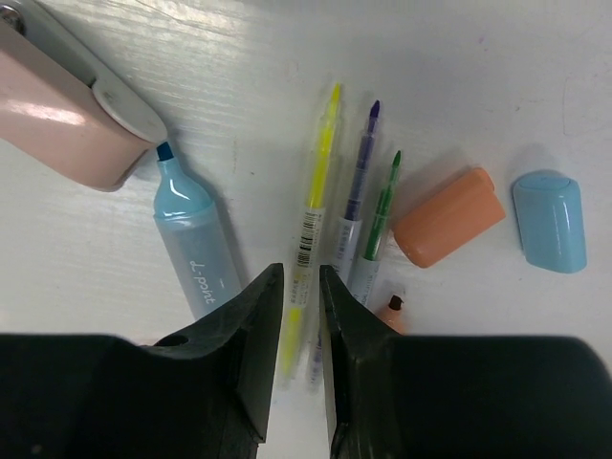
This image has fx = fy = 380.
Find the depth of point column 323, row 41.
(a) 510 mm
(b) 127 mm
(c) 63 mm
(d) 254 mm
b

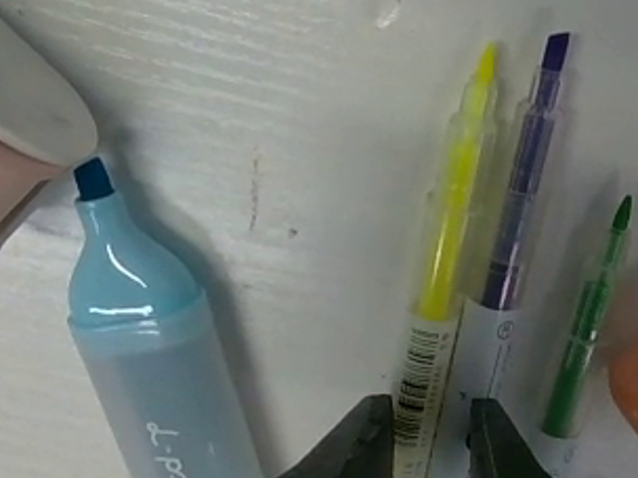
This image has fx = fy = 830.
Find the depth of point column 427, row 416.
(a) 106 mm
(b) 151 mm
b

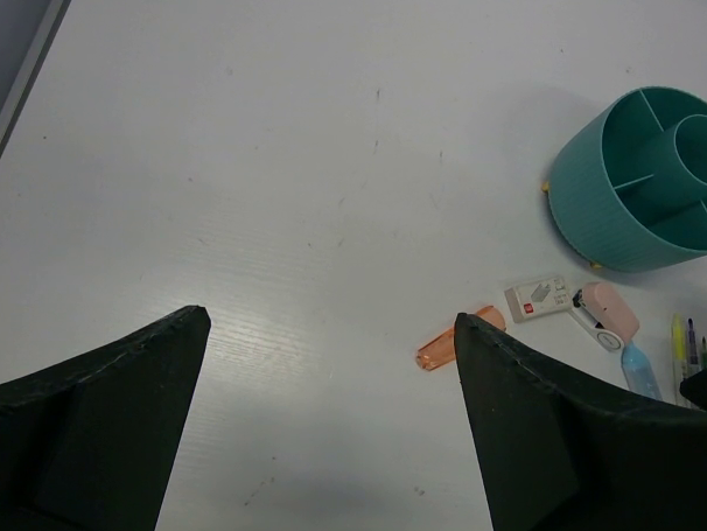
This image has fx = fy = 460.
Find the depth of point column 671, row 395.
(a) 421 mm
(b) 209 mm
a

